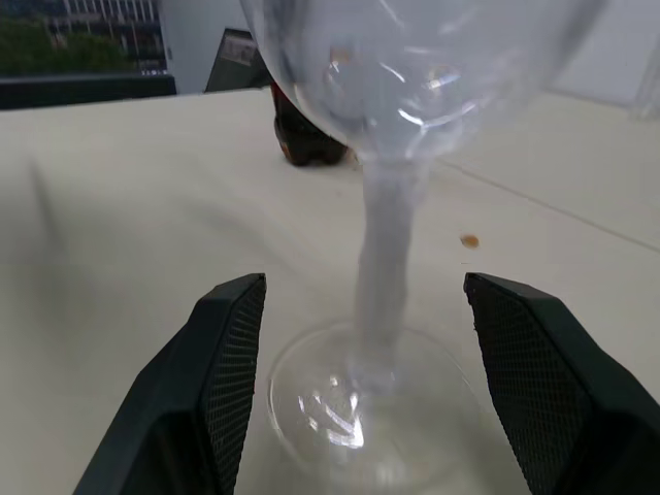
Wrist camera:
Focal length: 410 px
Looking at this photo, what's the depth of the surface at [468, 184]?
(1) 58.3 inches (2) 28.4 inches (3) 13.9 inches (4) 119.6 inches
3

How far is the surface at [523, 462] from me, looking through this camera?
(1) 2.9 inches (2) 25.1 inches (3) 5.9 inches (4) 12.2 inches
1

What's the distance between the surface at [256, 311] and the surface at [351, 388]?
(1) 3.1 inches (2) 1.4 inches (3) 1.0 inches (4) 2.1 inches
1

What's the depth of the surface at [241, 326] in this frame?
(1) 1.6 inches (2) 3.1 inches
2

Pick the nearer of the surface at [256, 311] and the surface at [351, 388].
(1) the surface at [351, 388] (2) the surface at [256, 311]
2

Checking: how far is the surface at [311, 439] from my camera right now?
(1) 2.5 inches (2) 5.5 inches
2

